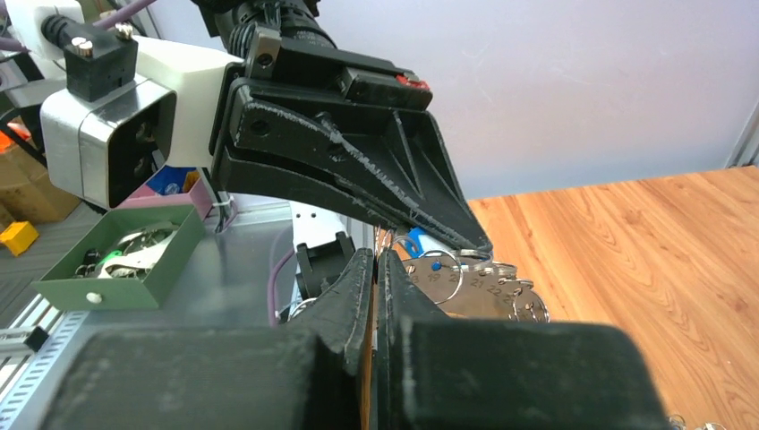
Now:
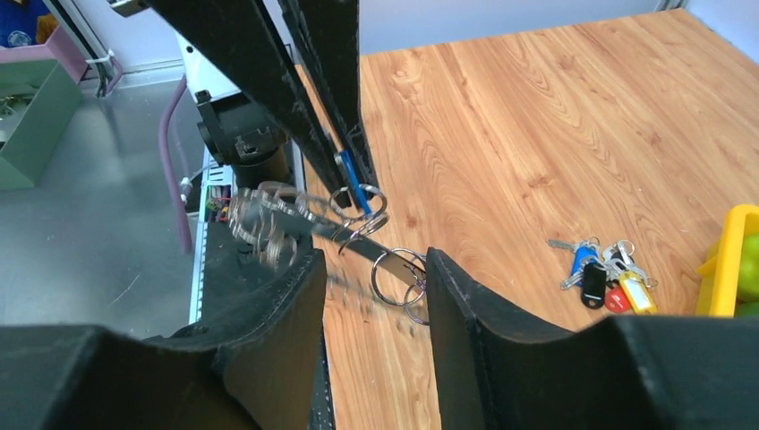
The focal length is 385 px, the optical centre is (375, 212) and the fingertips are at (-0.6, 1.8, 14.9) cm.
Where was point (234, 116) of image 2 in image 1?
[325, 265]
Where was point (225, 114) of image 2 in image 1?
[318, 264]
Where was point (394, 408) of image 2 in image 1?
out of view
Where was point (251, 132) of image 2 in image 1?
[336, 275]
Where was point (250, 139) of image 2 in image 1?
[332, 280]
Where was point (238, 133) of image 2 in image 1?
[325, 276]
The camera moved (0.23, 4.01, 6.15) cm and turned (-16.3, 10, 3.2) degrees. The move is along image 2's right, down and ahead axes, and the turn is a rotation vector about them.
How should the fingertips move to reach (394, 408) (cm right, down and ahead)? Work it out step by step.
Same point in image 1: out of view, so can't triangulate
Depth: about 33.4 cm
Right of the camera = (x - centre x) * depth / focal length = (394 - 375) * 33.4 / 385 = 1.6 cm
Down from the camera = (y - centre y) * depth / focal length = (408 - 212) * 33.4 / 385 = 17.0 cm
From the fingertips = (right, down, depth) - fingertips = (1.6, 17.0, 33.4) - (-0.6, 1.8, 14.9) = (2.2, 15.2, 18.5) cm
Between the fingers? no
